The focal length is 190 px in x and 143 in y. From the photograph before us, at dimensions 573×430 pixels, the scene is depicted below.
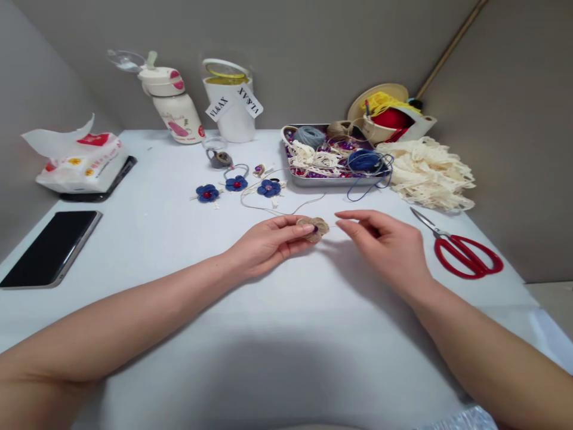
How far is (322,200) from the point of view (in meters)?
0.377

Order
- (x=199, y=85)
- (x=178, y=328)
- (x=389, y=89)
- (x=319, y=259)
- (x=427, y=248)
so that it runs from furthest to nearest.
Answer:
(x=389, y=89) → (x=199, y=85) → (x=427, y=248) → (x=319, y=259) → (x=178, y=328)

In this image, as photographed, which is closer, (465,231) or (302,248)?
(302,248)

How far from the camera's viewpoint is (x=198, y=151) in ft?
1.487

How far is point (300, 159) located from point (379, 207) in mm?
204

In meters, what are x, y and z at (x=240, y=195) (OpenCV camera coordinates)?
(-0.092, -0.050, 0.363)

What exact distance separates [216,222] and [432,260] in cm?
37.3

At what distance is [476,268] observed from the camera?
0.306 meters

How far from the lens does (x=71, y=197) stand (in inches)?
12.84

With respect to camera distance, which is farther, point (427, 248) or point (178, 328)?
point (427, 248)

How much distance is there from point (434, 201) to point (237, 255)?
0.384m

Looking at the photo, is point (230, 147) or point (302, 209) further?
point (230, 147)

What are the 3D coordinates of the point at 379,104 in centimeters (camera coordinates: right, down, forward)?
(21.8, -35.0, 45.8)

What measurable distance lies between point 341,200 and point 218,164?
28.6cm

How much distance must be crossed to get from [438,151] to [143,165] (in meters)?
0.629

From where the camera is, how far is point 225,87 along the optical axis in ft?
1.206

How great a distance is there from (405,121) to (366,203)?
270 millimetres

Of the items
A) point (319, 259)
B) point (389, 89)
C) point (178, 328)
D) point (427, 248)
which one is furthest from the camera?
point (389, 89)

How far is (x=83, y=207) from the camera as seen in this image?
0.322 metres

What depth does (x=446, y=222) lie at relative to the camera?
0.364 m

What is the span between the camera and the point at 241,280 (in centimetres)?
22.7

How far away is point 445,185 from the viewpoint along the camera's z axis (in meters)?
0.342

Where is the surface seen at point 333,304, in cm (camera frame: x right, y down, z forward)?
(6.3, 16.3, 25.9)
